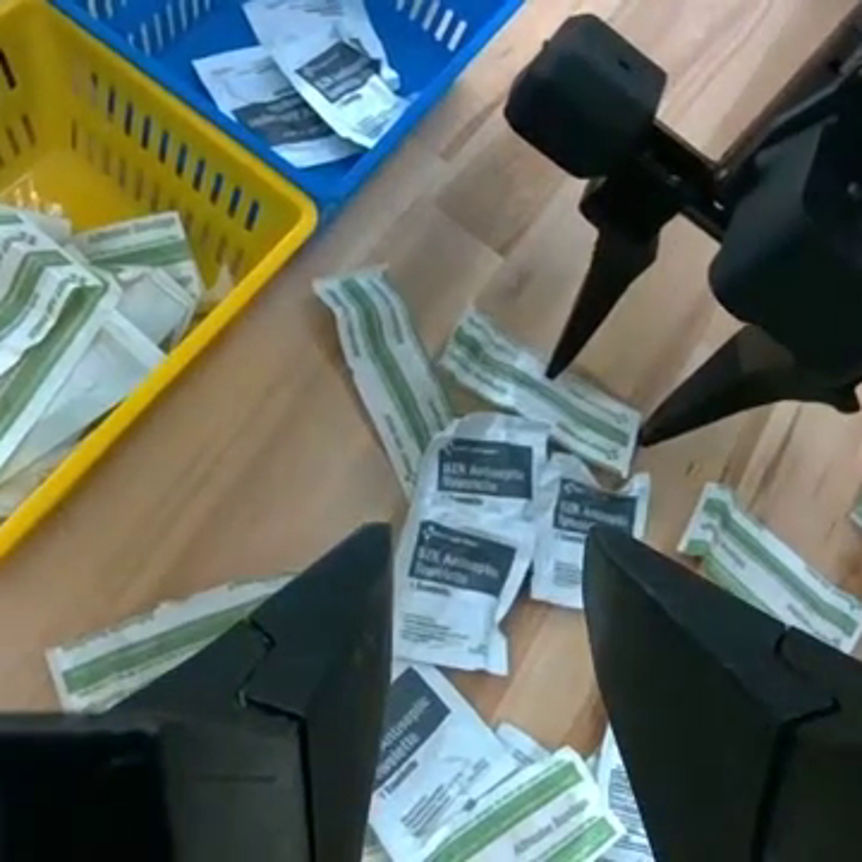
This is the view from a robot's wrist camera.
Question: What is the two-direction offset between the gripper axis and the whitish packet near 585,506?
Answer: In the gripper frame, pointing the fingers straight at the whitish packet near 585,506 calls for a shift of 51 millimeters to the right and 69 millimeters down.

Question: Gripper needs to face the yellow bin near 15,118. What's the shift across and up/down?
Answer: Go 143 millimeters to the left and 67 millimeters up.

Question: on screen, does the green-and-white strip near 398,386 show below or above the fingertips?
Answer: The green-and-white strip near 398,386 appears above the fingertips in the image.

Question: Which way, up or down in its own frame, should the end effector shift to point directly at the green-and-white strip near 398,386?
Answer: For pointing at the green-and-white strip near 398,386, the required vertical shift in the end effector's frame is down.

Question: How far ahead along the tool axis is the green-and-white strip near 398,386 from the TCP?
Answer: 176 millimeters or so.

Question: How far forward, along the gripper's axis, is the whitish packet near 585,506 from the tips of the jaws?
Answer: The whitish packet near 585,506: 168 millimeters.

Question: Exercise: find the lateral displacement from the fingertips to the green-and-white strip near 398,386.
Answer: 19 millimeters to the left, approximately.

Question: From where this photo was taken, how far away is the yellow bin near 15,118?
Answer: About 250 millimeters from the camera.

